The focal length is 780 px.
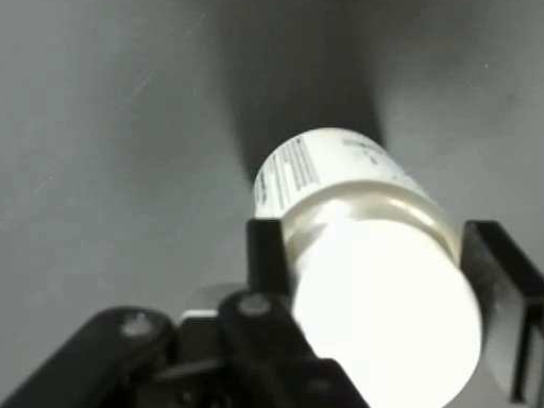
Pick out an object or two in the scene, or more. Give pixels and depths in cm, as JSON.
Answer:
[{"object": "medicine bottle", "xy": [374, 286], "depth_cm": 15.5}]

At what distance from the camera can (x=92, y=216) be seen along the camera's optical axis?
0.283 metres

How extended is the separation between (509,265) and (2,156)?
19.4cm

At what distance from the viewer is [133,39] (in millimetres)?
264

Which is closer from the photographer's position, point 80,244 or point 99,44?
point 99,44

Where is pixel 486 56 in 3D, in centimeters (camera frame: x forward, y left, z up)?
(26.8, -7.3, 5.0)

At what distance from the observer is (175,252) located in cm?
28.7

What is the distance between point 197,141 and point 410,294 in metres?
0.138

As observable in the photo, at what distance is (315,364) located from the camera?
0.338 feet

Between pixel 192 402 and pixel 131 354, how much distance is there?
0.044 feet

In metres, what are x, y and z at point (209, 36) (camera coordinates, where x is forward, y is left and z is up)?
(0.265, 0.021, 0.057)

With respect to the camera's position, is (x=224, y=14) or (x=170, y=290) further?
(x=170, y=290)

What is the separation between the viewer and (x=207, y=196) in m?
0.281

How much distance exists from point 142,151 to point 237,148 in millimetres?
34

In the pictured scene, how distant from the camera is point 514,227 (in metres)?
0.286

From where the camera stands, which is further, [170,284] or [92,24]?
[170,284]

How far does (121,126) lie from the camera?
27.3 cm

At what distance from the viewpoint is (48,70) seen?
0.267m
